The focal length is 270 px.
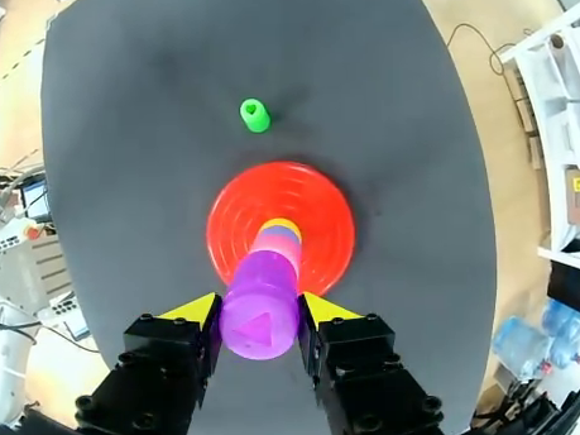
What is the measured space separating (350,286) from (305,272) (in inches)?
2.71

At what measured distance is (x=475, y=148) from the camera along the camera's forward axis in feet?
0.97

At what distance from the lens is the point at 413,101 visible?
0.29 metres

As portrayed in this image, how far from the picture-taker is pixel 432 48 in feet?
0.92

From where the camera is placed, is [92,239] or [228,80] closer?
[228,80]

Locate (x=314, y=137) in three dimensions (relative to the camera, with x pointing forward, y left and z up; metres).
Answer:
(0.303, -0.029, 0.094)

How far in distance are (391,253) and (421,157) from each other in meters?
0.13

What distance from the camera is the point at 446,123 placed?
0.29 meters

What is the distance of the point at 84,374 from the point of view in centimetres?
117.5

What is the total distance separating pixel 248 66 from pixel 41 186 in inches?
38.15

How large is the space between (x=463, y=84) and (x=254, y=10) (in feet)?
3.83

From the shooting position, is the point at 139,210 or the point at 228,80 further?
the point at 139,210

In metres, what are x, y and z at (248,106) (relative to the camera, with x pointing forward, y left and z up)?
(0.252, 0.041, 0.112)

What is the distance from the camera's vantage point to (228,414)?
1.130ft

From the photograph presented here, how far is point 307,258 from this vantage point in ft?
0.97

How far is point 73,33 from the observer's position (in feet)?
0.93

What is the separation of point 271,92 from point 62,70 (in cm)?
40.1

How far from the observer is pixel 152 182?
31.3 cm

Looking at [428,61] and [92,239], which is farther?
[92,239]

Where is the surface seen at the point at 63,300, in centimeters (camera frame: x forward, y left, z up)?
(43.5, 51.9, -20.7)

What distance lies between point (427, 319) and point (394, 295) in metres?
0.07
